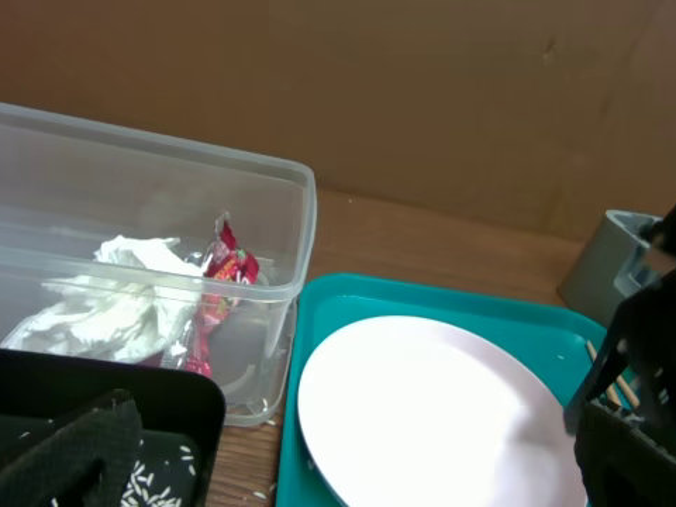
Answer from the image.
Q: the depth at the point at (610, 396)? I need it in centimeters. Digits only.
A: 36.0
Q: How far away does the point at (656, 457) sit from the point where this was shot? I need it in centimeters. Digits only.
A: 6.9
Q: When you look at this photo, can you tell me which of the two, the point at (583, 271) or the point at (135, 414), is positioned farther away from the camera that took it?
A: point at (583, 271)
Q: Compare the depth of the point at (209, 461) and the point at (366, 342). Which is farther?
A: point at (366, 342)
Q: Find the real distance, not the image one, between the point at (656, 457) and the point at (135, 414). I need it in centimeters. Digits only.
A: 9.7
Q: Estimate how far the point at (89, 134) lies from the point at (366, 342) in the physical scene. I need it in centimeters. Digits only.
A: 27.0
Q: please estimate depth for the point at (89, 134)
I need it in centimeters. Digits only.
A: 36.6
